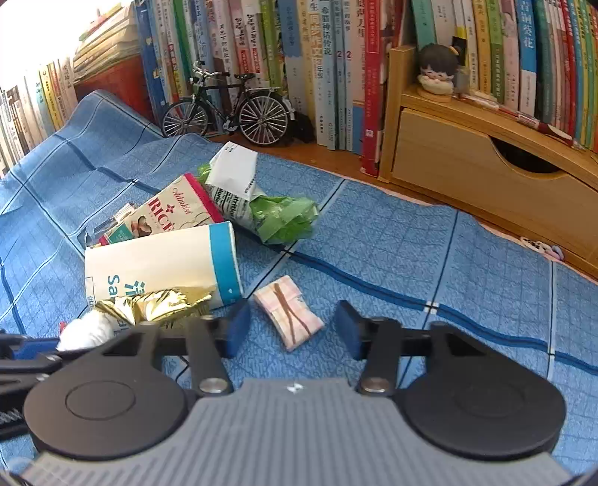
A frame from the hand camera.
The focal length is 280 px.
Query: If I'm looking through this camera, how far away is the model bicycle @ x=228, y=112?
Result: Looks like 32.3 cm.
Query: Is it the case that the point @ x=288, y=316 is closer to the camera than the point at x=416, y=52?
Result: yes
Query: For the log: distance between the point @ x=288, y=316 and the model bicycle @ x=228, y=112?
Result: That's roughly 27.8 cm.
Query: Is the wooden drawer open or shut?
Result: The wooden drawer is shut.
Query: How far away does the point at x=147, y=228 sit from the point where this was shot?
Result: Somewhere near 17.1 cm.
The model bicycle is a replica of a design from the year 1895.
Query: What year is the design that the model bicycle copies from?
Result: The year 1895.
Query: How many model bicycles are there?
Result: Just one.
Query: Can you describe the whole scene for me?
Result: A black and grey gripper reaches over a blue checked cloth, with a small pale pink patterned packet between its fingers. To the left is a pile of packaging, including a white and blue cylinder, a crumpled gold wrapper and a green packet. Behind the cloth are rows of books, a model bicycle and a wooden drawer unit with a small figurine on it.
